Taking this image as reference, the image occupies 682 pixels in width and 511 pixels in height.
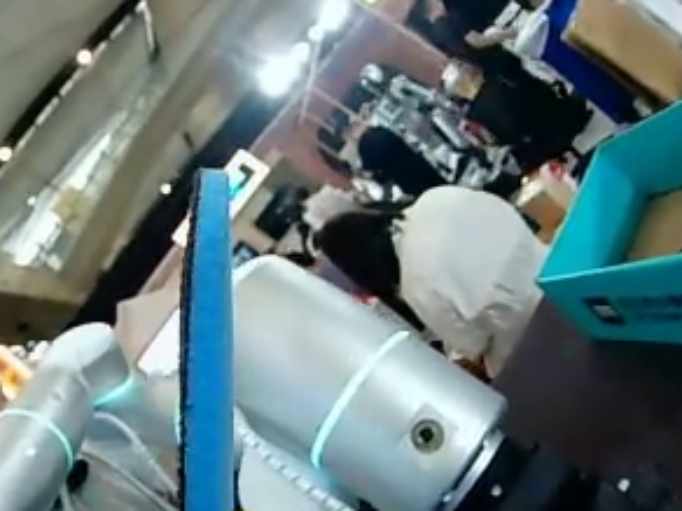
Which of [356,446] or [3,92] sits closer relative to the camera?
[356,446]

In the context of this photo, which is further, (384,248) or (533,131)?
(533,131)

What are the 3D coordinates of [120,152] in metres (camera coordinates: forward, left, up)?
(6.372, 3.020, 1.546)

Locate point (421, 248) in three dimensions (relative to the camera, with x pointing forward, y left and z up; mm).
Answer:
(1237, -204, 21)

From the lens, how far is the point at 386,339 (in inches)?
10.72

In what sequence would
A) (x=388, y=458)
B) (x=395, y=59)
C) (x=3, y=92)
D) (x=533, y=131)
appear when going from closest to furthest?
1. (x=388, y=458)
2. (x=533, y=131)
3. (x=3, y=92)
4. (x=395, y=59)

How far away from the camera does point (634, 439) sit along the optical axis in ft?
1.59

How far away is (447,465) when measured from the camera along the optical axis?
229 mm

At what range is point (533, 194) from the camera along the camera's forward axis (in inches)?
105.12

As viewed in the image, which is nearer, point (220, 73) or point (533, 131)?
point (533, 131)

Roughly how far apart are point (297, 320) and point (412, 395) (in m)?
0.08

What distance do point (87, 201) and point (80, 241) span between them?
2.063ft

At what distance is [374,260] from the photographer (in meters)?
1.33

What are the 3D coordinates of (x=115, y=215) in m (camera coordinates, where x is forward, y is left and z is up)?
(6.590, 3.209, 0.650)

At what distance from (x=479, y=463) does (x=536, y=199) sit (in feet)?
8.85

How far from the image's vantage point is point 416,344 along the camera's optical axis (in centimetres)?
28.0

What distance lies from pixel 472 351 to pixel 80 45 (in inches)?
244.11

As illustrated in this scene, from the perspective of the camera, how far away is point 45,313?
20.786ft

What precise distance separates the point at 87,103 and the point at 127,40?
1029mm

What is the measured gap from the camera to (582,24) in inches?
93.32

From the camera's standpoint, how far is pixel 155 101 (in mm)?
6280

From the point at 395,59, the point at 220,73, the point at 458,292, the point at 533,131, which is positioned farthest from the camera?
the point at 220,73

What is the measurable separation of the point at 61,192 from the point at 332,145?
3.76 meters
